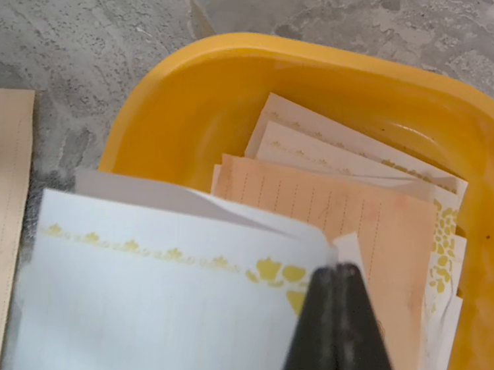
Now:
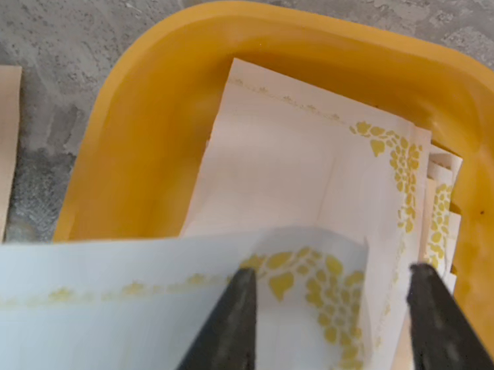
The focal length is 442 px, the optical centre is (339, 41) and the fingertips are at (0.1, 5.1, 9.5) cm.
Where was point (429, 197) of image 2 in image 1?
[434, 222]
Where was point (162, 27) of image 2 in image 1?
[176, 58]
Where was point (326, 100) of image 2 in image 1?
[332, 128]
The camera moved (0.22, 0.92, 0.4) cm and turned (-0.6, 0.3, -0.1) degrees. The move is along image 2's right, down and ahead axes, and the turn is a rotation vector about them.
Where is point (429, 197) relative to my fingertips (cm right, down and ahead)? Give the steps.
Match in image 1: (434, 222)
Lens distortion: small, but non-square pixels can throw off triangulation
Depth: about 19.7 cm
Right of the camera: about 4.0 cm
Down from the camera: about 6.5 cm
Offset = (right, down, depth) - fingertips = (4.0, 6.5, 19.7) - (0.1, 5.1, 9.5) = (3.9, 1.4, 10.2) cm
Between the fingers? no
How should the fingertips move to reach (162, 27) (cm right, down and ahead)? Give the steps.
Match in image 1: (176, 58)
Lens distortion: small, but non-square pixels can throw off triangulation
Depth: about 16.6 cm
Right of the camera = (x - centre x) * depth / focal length = (162 - 339) * 16.6 / 442 = -6.6 cm
Down from the camera = (y - centre y) * depth / focal length = (27 - 41) * 16.6 / 442 = -0.5 cm
Offset = (right, down, depth) - fingertips = (-6.6, -0.5, 16.6) - (0.1, 5.1, 9.5) = (-6.7, -5.6, 7.1) cm
Between the fingers? no
